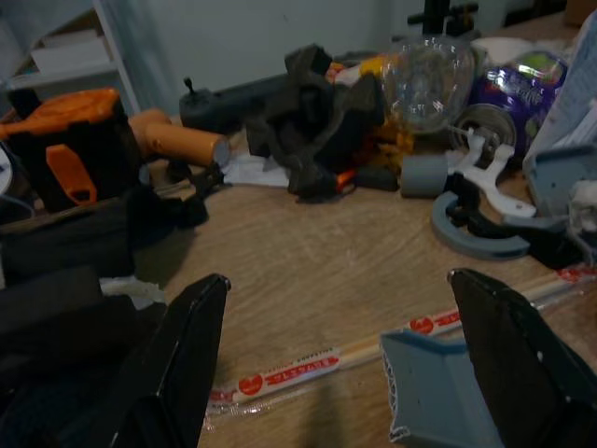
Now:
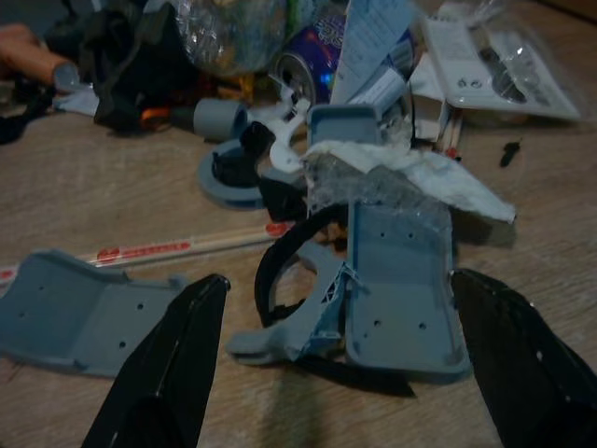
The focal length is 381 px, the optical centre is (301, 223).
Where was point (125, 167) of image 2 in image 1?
[345, 233]
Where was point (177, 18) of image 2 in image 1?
[383, 84]
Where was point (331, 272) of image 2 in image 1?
out of view
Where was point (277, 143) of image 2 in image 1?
[487, 190]
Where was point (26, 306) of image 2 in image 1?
[414, 392]
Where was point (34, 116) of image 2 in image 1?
[208, 193]
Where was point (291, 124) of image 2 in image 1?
[491, 171]
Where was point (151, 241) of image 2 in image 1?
[444, 304]
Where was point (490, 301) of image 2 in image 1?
on the gripper
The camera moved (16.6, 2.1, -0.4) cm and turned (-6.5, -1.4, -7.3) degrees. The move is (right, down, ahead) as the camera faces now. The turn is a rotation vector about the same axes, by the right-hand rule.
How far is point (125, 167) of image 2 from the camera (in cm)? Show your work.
In image 1: (345, 233)
Lens distortion: small
Without the rotation = (345, 233) rotated by (6.5, 1.4, 7.3) degrees = (356, 196)
Shift in x = 356 - 125 = 231 px
Pixels from centre = 356 - 301 = 55 px
Depth = (focal length * move right - pixels from centre * move ahead) / shift = (381 * 16.6 - 55 * (-0.4)) / 231 = (6324.6 - (-22)) / 231 = 6346.6 / 231 = 27.5 cm
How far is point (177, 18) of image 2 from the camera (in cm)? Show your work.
In image 1: (383, 84)
Lens distortion: small
Without the rotation = (383, 84) rotated by (6.5, 1.4, 7.3) degrees = (418, 45)
Shift in x = 418 - 177 = 241 px
Pixels from centre = 418 - 301 = 117 px
Depth = (focal length * move right - pixels from centre * move ahead) / shift = (381 * 16.6 - 117 * (-0.4)) / 241 = (6324.6 - (-46.8)) / 241 = 6371.4 / 241 = 26.4 cm
